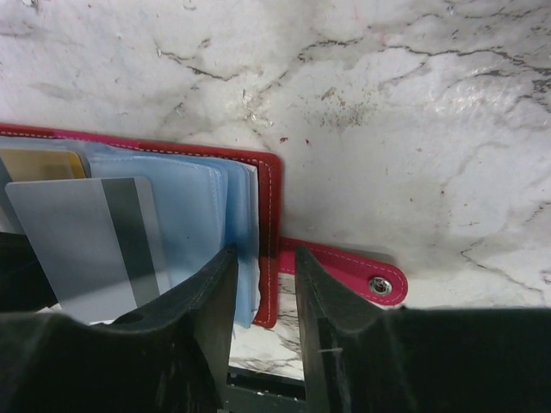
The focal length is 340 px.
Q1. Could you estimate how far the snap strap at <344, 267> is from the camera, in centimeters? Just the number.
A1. 15.0

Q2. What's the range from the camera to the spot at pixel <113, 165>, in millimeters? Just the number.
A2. 137

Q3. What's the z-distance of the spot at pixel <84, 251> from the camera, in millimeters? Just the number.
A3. 150

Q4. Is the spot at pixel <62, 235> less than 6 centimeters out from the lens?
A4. no

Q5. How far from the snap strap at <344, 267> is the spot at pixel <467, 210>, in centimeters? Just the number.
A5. 5.4

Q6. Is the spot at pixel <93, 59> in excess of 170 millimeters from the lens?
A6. no

